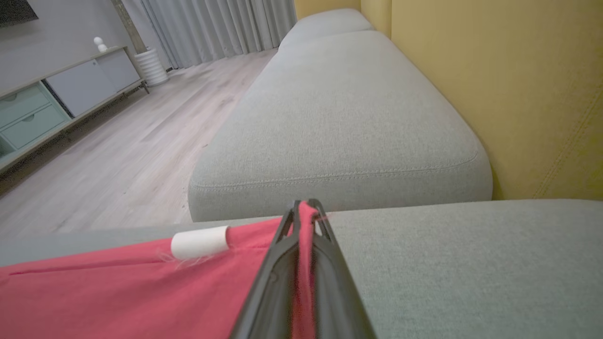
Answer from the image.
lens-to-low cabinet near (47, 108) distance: 1.59 m
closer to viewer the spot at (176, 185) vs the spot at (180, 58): the spot at (176, 185)
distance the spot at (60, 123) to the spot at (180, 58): 2.06 m
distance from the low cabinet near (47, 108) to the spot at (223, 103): 1.27 m
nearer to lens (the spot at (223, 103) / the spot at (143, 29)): the spot at (223, 103)
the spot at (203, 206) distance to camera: 0.43 m
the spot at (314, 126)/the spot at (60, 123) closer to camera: the spot at (314, 126)
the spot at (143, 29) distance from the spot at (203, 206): 3.62 m
